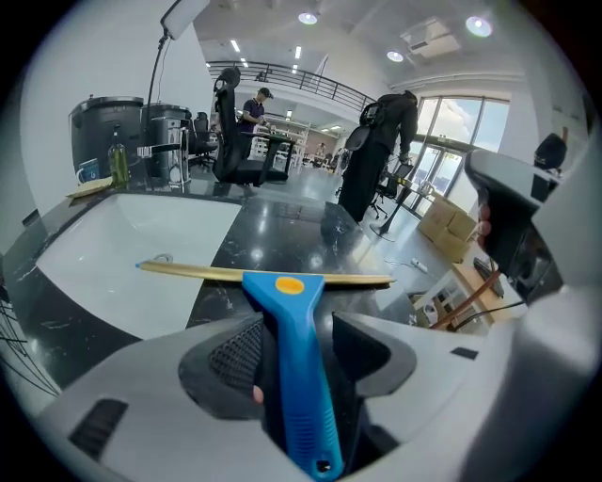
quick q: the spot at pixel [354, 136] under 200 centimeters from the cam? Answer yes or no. Yes.
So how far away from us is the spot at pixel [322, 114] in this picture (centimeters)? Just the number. 407.2
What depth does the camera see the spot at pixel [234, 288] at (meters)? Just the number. 0.141
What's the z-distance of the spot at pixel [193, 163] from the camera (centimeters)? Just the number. 224.3
